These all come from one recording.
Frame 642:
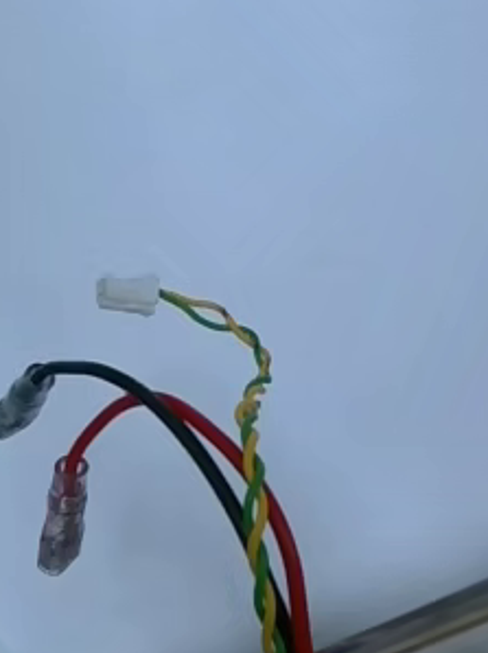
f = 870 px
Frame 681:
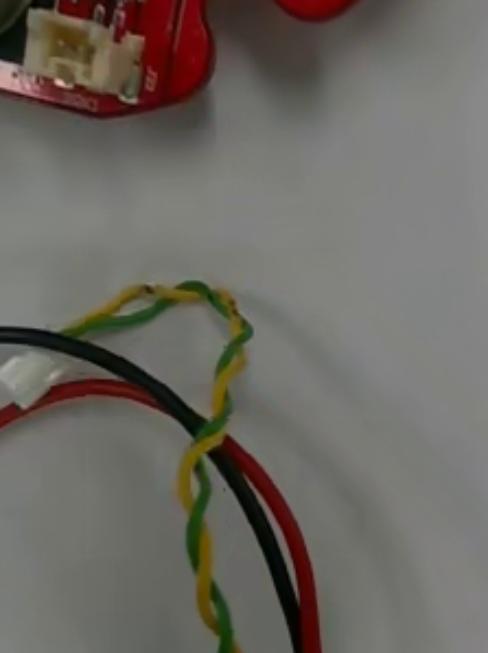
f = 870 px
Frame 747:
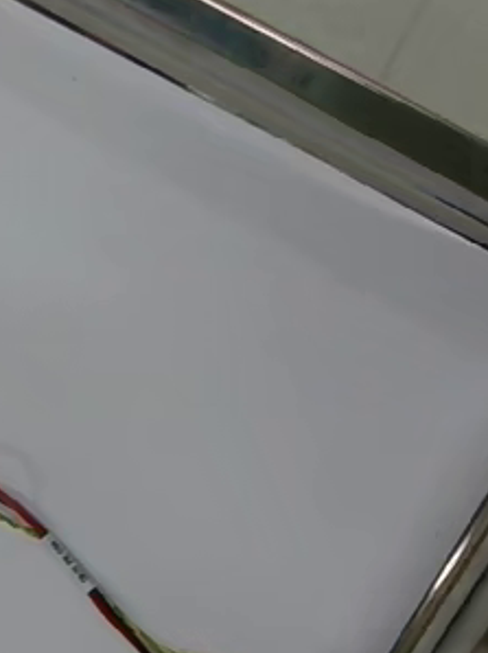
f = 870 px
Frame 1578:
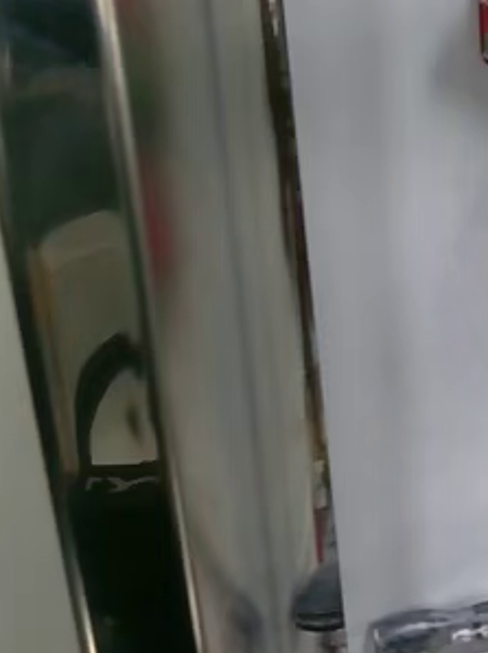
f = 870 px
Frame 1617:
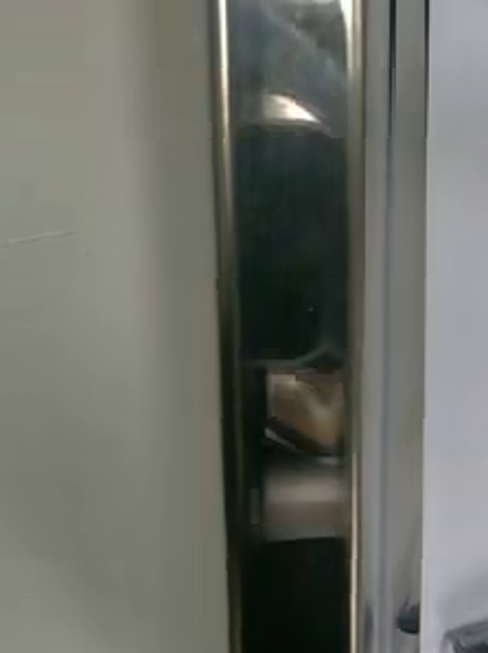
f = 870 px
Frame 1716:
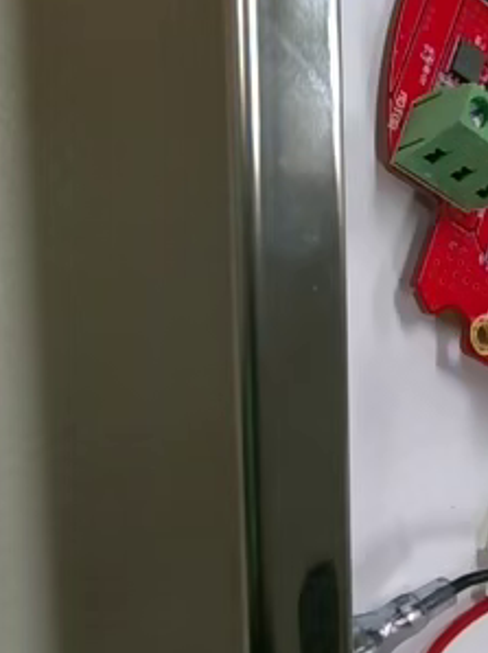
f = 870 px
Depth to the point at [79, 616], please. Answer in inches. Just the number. 4.9
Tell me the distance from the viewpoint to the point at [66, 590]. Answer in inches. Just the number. 4.8
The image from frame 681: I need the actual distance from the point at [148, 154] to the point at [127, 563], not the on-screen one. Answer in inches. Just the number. 1.9
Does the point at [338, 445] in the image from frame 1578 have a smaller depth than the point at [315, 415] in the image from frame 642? Yes.
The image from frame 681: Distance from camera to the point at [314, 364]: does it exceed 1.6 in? Yes.
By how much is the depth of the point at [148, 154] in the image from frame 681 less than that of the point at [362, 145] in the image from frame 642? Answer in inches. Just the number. 3.7
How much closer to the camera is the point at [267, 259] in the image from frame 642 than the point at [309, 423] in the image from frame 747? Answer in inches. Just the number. 2.3
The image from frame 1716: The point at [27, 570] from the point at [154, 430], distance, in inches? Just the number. 1.1
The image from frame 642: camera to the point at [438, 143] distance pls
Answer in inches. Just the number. 7.5
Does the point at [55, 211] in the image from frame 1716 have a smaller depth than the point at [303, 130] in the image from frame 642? Yes.
